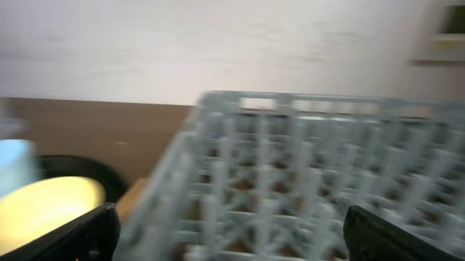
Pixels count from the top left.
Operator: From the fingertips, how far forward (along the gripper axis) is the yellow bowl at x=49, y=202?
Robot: 6.2in
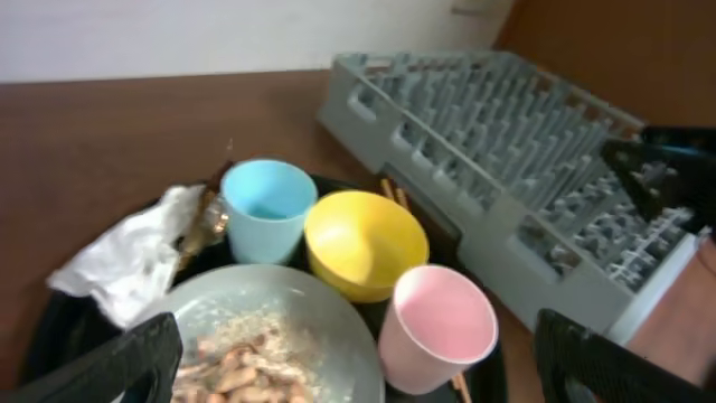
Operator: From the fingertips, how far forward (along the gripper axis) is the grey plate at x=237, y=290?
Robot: 6.7in
